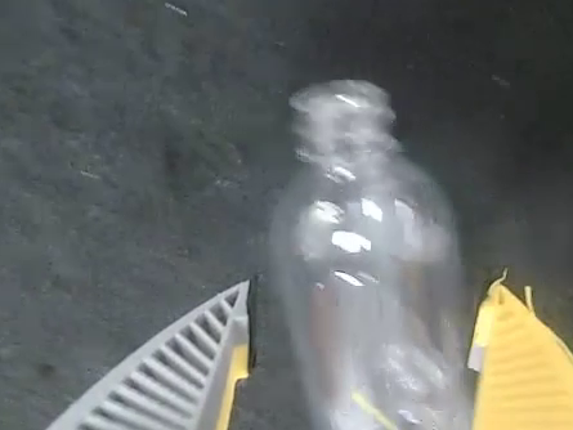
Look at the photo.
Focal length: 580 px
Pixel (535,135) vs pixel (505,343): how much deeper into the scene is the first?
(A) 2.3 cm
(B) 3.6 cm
(B)
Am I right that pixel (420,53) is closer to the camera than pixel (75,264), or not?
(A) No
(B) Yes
(B)
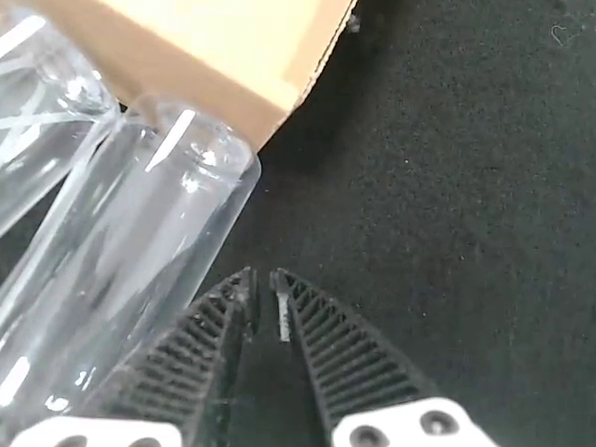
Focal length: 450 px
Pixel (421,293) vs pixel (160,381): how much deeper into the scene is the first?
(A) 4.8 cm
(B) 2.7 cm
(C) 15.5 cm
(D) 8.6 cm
(D)
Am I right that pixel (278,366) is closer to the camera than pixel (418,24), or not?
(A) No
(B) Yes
(B)
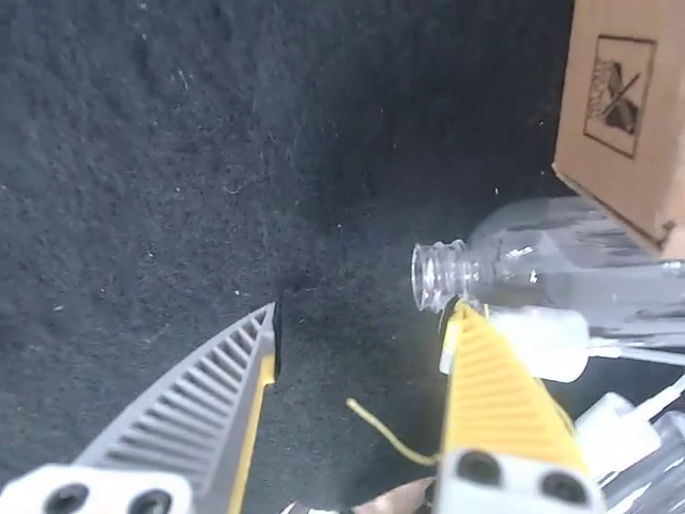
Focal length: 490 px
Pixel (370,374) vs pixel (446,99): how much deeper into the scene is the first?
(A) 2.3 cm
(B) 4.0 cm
(B)
